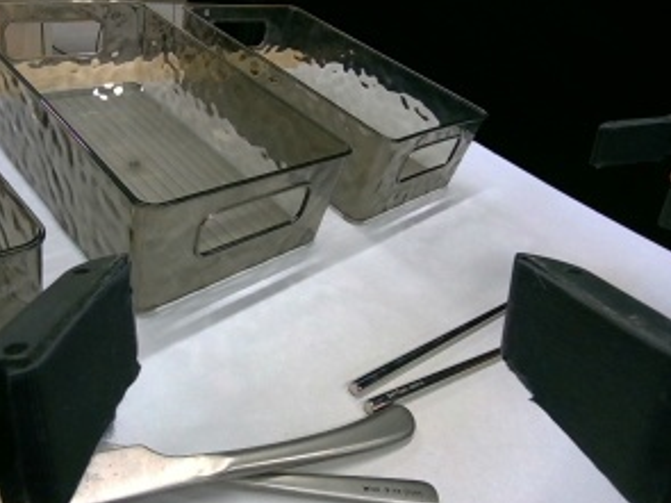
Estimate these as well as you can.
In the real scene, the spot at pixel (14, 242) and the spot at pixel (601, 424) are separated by 22.5 cm, point to point.
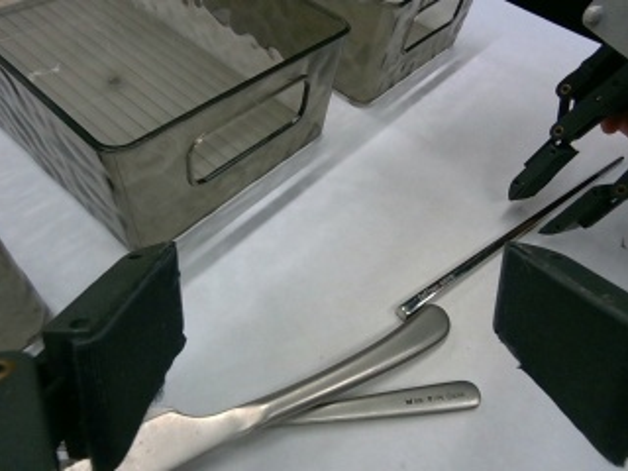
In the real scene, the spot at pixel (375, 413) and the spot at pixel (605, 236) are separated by 20.1 cm, point to point.
